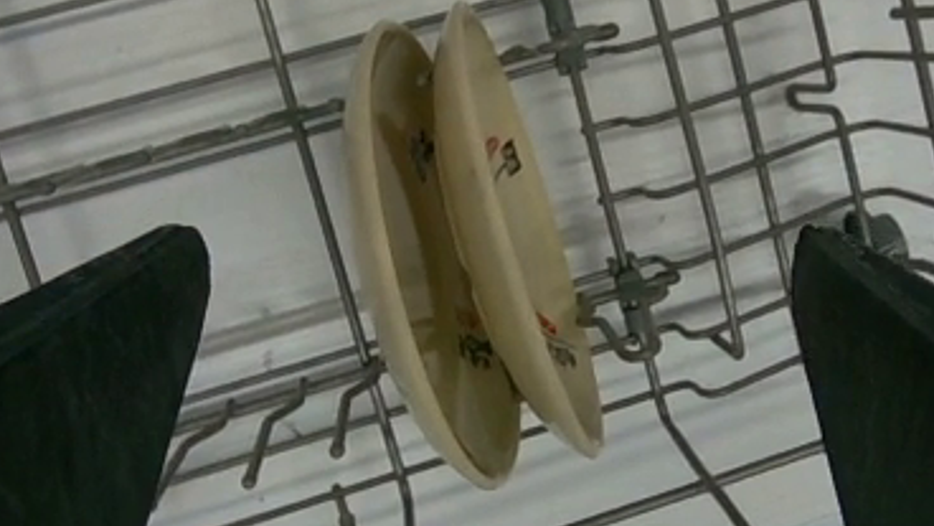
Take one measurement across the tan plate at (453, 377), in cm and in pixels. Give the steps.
True span: about 12.6 cm
Edges: (362, 42), (476, 485)
Span in the image = sqrt((476 - 362)^2 + (485 - 42)^2) = 457 px
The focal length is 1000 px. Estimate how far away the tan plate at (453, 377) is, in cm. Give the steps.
Distance from the camera = focal length * true span / span in the image = 1000 * 12.6 / 457 = 27.6 cm
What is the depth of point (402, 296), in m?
0.249
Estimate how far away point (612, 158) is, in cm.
42.0
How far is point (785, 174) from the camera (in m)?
0.438
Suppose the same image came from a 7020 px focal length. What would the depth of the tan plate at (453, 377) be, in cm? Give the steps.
Distance from the camera = focal length * true span / span in the image = 7020 * 12.6 / 457 = 193.5 cm
